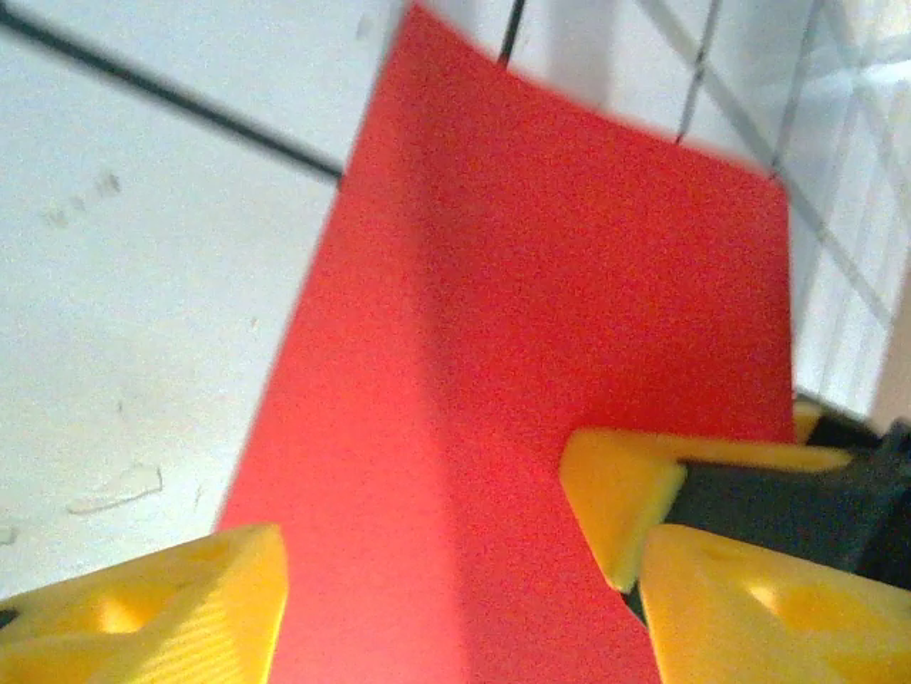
### How far apart are the jaw tips and the red paper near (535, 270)?
0.09 metres

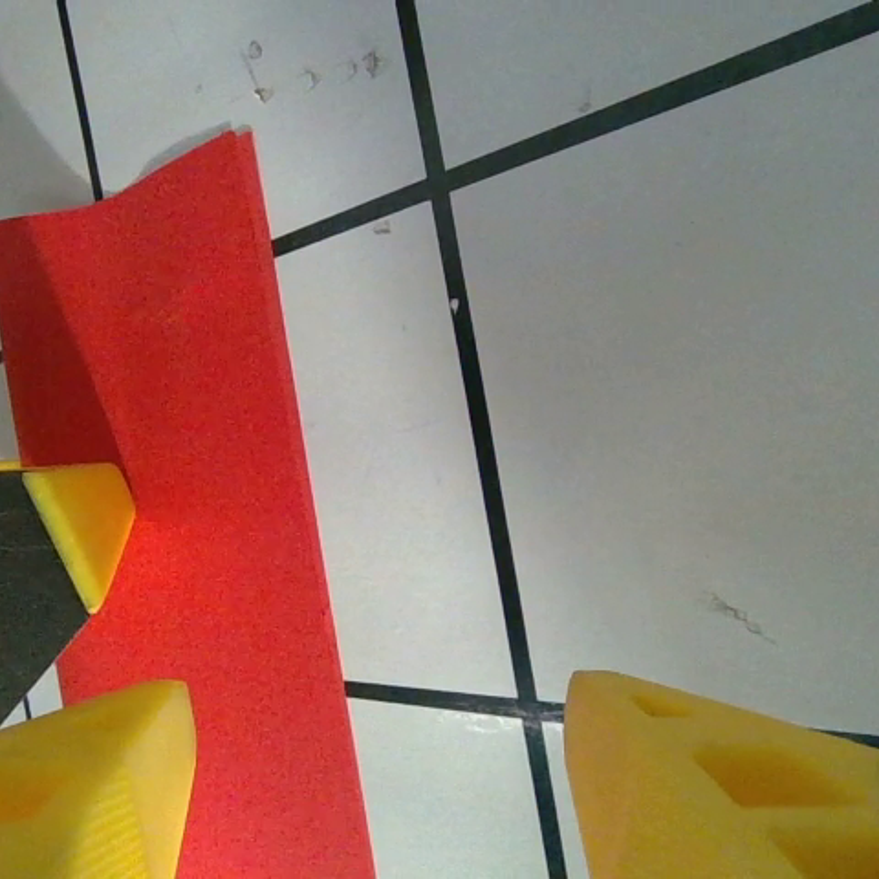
### How far apart are the jaw tips and the red paper sheet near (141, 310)?
0.13 metres

